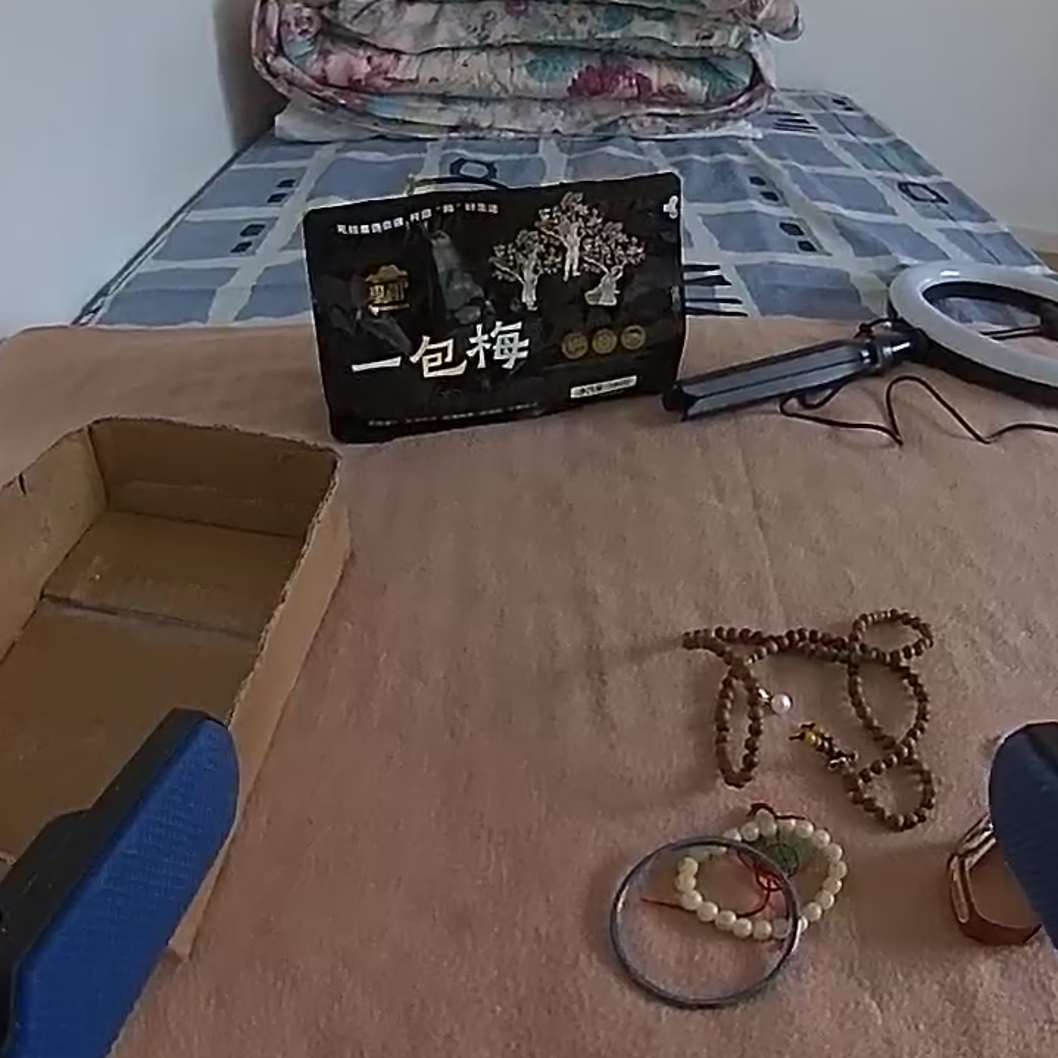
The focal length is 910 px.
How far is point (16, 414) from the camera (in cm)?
55.2
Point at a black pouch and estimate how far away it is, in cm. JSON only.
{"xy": [498, 322], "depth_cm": 55.6}
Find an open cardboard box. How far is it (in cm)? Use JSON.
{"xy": [87, 626], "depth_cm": 40.1}
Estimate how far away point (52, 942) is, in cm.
6.4
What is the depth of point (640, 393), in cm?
61.3
